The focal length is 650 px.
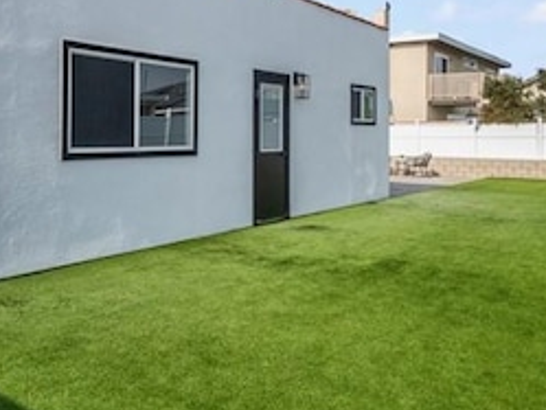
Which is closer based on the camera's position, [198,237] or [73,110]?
[73,110]

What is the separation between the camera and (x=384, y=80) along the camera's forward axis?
532 inches

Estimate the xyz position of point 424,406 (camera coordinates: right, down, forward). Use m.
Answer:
(0.75, 0.99, 3.49)

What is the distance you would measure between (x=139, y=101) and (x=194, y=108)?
3.34 feet

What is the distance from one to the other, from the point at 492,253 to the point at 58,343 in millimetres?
5182

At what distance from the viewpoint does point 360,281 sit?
6.25 m

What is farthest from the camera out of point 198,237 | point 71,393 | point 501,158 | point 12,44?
point 501,158

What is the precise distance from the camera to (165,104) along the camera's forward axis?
785cm

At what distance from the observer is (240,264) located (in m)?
6.96

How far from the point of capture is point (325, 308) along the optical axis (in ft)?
17.5

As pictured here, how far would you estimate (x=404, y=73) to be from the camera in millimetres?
30316

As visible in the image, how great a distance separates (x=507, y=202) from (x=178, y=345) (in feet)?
33.9

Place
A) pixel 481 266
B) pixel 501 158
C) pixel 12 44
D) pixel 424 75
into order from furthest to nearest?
pixel 424 75 → pixel 501 158 → pixel 481 266 → pixel 12 44

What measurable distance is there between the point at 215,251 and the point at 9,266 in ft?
7.86

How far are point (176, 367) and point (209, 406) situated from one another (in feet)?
1.95

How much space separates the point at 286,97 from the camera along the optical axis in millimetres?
10213

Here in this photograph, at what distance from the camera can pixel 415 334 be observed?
184 inches

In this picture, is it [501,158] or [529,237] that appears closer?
[529,237]

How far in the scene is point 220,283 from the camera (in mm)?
6063

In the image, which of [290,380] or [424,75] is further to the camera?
[424,75]

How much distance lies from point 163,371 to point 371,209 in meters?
8.32

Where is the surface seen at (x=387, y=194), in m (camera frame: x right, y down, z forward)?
(2.36, -0.29, 13.89)

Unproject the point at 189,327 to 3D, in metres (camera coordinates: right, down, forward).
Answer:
(-0.61, 0.85, 4.74)
